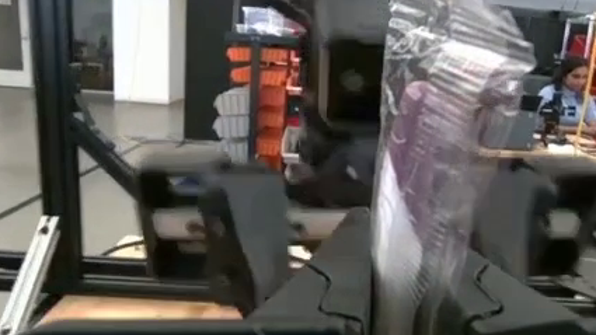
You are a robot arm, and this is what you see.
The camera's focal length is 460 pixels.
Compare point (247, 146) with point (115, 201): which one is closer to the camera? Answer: point (247, 146)
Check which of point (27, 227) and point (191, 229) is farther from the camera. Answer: point (27, 227)
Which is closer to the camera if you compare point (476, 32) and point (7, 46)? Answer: point (476, 32)
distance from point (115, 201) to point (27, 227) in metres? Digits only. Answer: 0.53
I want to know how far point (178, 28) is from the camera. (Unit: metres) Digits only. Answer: 5.16
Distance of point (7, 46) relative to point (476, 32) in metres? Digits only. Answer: 6.44
